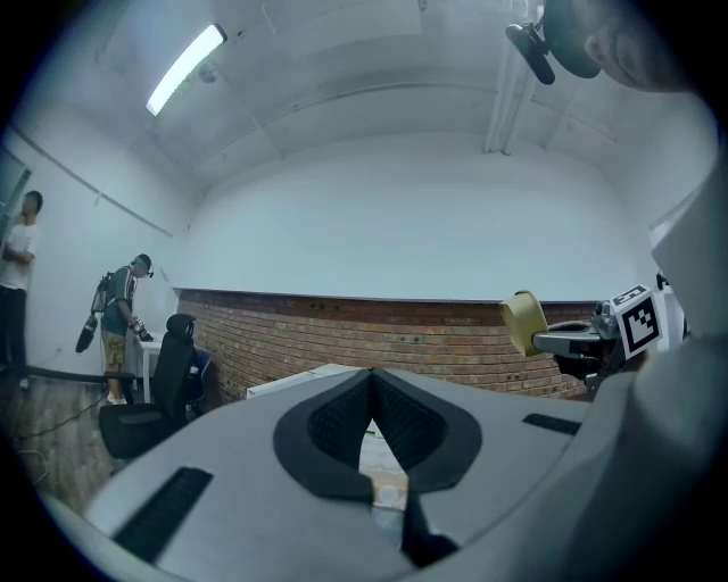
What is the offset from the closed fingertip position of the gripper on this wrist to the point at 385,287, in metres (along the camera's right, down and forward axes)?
(0.103, -0.061, 0.891)

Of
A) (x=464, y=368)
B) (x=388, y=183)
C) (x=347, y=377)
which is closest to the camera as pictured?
(x=347, y=377)

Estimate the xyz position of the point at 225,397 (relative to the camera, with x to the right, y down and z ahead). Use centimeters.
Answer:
(-129.3, 100.8, 116.2)

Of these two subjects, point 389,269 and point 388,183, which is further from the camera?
point 388,183

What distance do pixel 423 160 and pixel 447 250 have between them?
0.889m

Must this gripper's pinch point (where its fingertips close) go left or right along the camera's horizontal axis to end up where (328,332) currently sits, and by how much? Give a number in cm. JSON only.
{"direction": "left", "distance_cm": 26.7}

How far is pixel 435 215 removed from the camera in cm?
107.0

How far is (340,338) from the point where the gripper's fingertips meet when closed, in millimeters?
1050

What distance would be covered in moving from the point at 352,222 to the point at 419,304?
0.732m

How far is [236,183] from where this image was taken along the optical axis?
5.908ft

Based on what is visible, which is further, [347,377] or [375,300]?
[375,300]

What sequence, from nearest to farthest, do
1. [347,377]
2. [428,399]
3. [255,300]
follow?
[428,399] < [347,377] < [255,300]

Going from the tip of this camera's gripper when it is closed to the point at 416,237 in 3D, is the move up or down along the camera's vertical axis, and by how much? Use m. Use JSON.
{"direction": "up", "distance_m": 0.382}

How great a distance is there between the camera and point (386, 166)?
1.282 meters

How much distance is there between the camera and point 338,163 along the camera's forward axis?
141.6 centimetres

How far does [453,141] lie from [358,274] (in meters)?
1.584

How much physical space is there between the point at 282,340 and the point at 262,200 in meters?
1.413

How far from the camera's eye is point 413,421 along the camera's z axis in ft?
0.228

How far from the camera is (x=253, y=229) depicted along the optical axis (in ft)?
4.623

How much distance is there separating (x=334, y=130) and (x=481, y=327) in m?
2.240

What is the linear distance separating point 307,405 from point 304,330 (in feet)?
3.970

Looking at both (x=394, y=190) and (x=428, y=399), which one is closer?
(x=428, y=399)

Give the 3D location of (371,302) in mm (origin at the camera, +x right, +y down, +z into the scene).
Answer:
(34, 97, 1130)

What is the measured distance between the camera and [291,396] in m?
0.074

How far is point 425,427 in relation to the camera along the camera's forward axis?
0.204 ft

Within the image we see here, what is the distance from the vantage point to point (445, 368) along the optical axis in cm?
92.7

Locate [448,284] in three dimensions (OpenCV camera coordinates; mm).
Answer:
(475, -20, 933)
